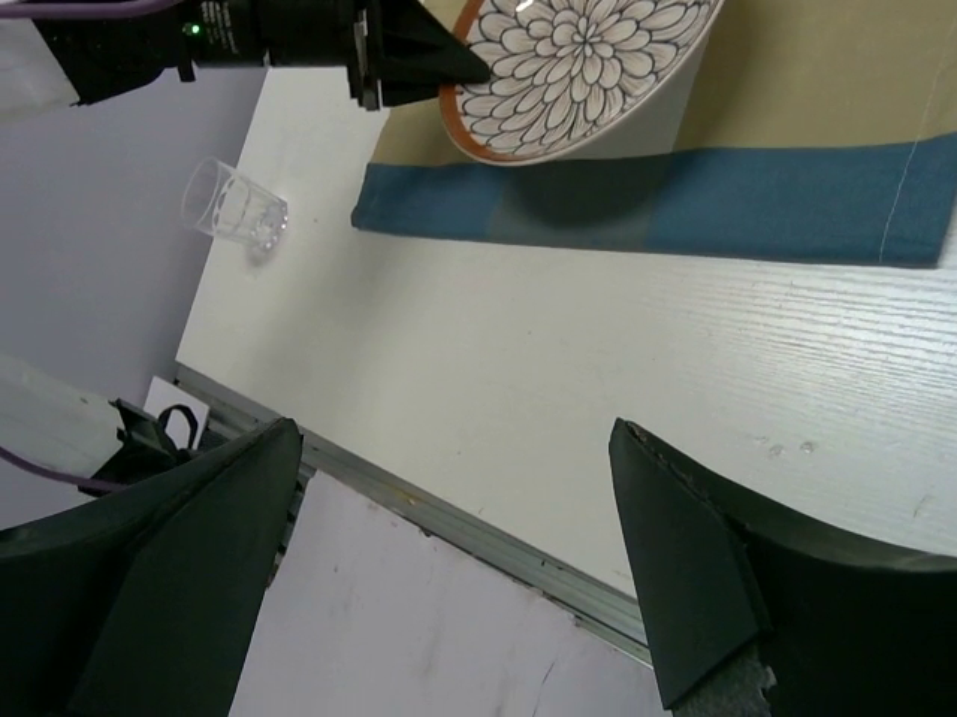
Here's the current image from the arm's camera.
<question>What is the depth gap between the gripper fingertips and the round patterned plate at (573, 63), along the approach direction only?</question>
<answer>Roughly 315 mm</answer>
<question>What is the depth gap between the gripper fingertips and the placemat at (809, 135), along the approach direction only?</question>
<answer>Roughly 212 mm</answer>
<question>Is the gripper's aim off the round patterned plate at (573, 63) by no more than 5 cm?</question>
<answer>No</answer>
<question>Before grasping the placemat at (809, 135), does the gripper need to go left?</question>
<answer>No</answer>
